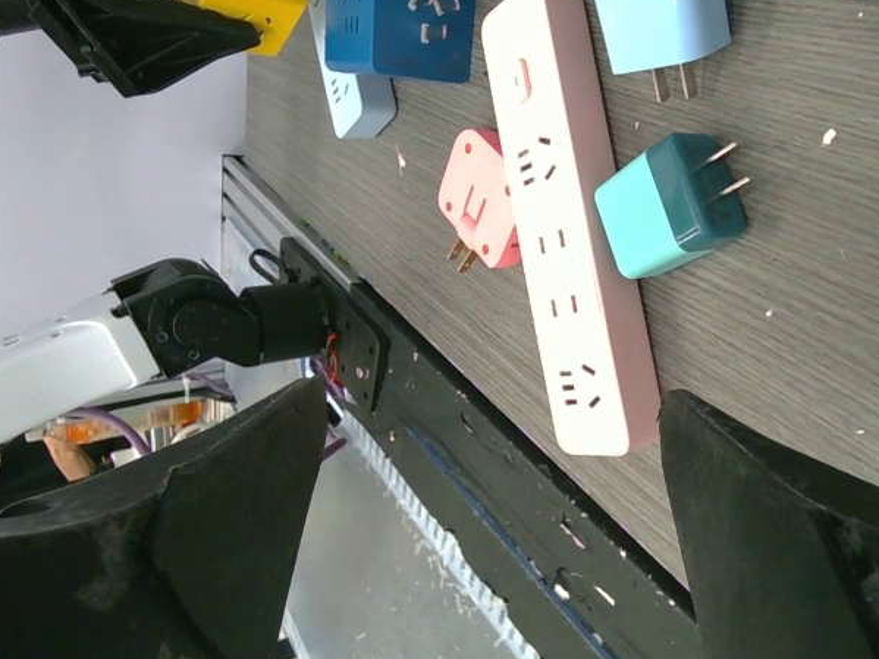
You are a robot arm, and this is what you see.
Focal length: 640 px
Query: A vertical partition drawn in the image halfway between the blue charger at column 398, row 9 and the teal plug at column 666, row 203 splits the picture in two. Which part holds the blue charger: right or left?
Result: left
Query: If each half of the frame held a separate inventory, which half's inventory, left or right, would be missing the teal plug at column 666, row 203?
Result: left
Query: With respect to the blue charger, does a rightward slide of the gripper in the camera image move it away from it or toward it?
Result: away from it
